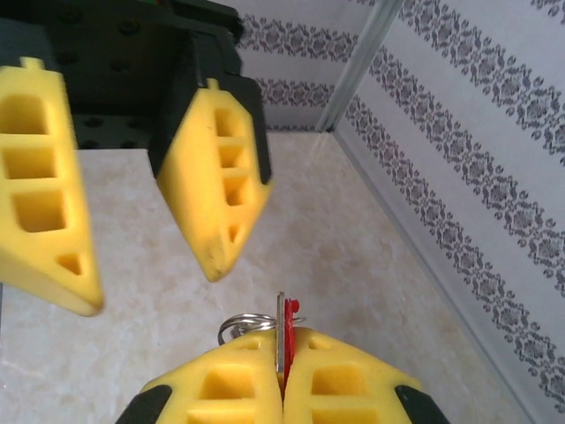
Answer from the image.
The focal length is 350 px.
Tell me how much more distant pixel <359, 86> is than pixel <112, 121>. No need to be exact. approximately 0.75m
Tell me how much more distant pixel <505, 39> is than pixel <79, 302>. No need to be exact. approximately 0.49m
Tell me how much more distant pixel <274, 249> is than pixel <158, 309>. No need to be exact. approximately 0.13m
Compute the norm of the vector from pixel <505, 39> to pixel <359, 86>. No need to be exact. approximately 0.36m
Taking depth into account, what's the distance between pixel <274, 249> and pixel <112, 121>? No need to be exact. approximately 0.51m
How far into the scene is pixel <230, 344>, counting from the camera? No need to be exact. approximately 0.08m
